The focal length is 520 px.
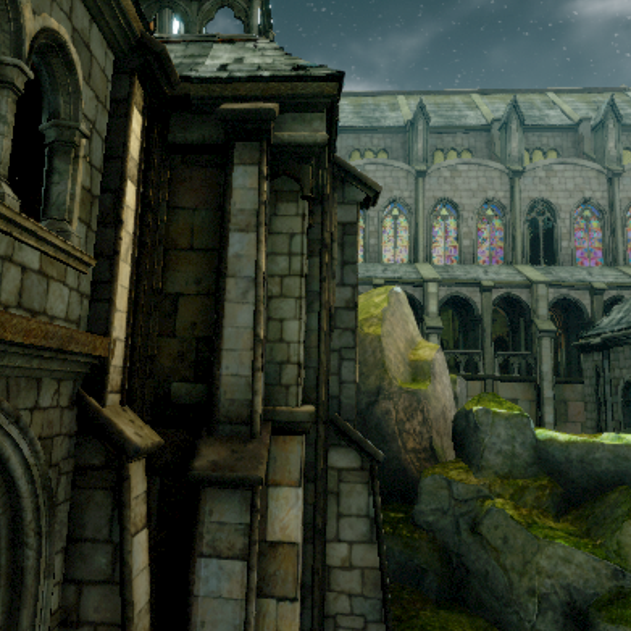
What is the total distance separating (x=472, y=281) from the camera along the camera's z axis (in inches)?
1215

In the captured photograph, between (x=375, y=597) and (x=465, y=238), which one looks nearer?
(x=375, y=597)

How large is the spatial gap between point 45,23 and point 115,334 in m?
2.89

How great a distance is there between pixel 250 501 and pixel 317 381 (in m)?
2.66

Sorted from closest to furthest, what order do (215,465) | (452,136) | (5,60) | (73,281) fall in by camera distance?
(5,60) < (73,281) < (215,465) < (452,136)

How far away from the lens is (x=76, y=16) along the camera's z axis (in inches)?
182

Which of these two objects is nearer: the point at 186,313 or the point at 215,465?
the point at 215,465

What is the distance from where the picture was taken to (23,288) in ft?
12.7

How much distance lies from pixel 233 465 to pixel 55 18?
4.59m

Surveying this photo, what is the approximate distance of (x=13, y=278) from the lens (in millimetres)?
3735

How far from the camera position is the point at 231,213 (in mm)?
6341

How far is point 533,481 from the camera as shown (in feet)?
29.0

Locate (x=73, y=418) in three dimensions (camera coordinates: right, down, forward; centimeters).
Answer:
(-234, 99, 478)

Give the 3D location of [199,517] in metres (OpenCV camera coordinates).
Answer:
(-1.27, 2.17, 5.49)

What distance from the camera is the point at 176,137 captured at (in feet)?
21.7

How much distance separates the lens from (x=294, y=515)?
6132mm

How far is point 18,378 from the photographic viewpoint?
3838 mm

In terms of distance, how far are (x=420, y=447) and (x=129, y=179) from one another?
25.9 ft

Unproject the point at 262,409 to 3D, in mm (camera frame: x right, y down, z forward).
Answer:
(-661, 1113, 6130)

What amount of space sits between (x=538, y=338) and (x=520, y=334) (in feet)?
9.81

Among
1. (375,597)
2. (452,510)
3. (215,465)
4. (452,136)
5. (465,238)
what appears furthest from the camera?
(452,136)

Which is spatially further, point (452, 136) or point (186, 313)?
point (452, 136)

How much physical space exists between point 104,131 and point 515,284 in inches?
1141
